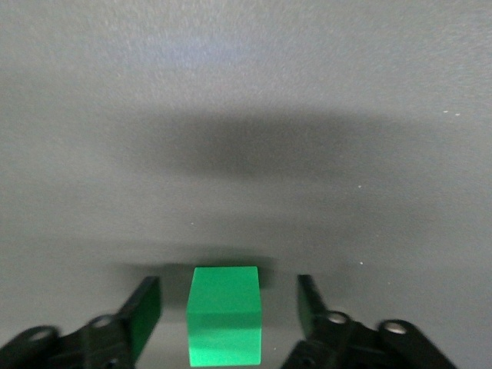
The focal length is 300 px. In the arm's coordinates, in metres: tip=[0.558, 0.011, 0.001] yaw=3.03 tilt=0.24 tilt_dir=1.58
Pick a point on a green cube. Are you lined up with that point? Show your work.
Green cube: pixel (224, 303)
Going straight down, the gripper lands at: (229, 300)
Offset right in the picture ≈ -0.001 m
Offset up in the picture ≈ 0.018 m
Picture right, in the arm's axes = (cos(yaw), sin(yaw)) = (cos(3.03), sin(3.03)) = (-0.994, 0.111)
Picture up, in the arm's axes = (-sin(yaw), cos(yaw)) = (-0.111, -0.994)
Move = offset right × picture right + offset up × picture up = -0.001 × (-0.994, 0.111) + 0.018 × (-0.111, -0.994) = (-0.001, -0.018) m
New position = tip + move = (0.558, 0.011) + (-0.001, -0.018) = (0.557, -0.007) m
Length of the move = √((-0.001)² + (-0.018)²) = 0.018 m
Lined up (within 0.02 m)? 0.018 < 0.02, so yes
